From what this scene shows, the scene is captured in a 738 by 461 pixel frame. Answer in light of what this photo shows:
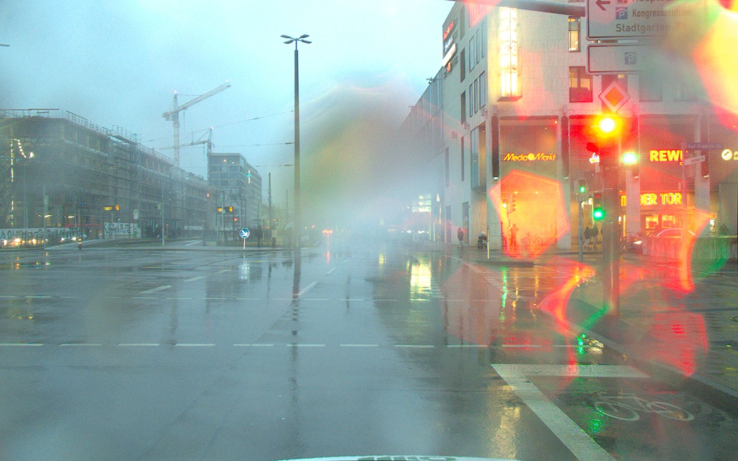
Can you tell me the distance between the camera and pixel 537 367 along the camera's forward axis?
6.82m

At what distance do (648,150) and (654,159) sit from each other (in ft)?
11.7

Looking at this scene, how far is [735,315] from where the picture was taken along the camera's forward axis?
10069mm

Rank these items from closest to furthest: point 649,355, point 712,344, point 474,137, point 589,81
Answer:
point 649,355 → point 712,344 → point 589,81 → point 474,137

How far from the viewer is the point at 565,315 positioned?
1086 centimetres

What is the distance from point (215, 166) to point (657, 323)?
32484 millimetres

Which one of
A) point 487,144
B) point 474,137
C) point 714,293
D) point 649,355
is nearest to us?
point 649,355

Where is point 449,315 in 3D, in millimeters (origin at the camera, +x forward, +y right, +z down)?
(56248, 6720, 7626)

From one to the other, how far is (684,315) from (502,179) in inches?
1539

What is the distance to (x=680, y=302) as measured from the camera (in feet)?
39.2

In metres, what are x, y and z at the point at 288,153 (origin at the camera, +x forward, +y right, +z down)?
(39.48, -5.49, -4.44)

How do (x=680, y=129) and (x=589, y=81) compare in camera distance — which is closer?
(x=589, y=81)

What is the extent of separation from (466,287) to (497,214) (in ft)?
41.3

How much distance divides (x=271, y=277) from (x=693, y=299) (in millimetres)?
29958

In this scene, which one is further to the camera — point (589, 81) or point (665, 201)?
point (665, 201)

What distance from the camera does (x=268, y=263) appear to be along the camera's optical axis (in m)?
39.4

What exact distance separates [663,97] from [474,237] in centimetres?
1719

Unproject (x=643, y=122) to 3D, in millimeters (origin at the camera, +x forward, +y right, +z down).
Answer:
(48007, 20784, -7686)

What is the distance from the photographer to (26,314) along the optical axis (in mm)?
10201

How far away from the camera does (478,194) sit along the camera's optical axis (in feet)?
168

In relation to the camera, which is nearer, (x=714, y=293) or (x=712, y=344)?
(x=712, y=344)

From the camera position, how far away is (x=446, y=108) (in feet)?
202

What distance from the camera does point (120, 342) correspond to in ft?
25.5
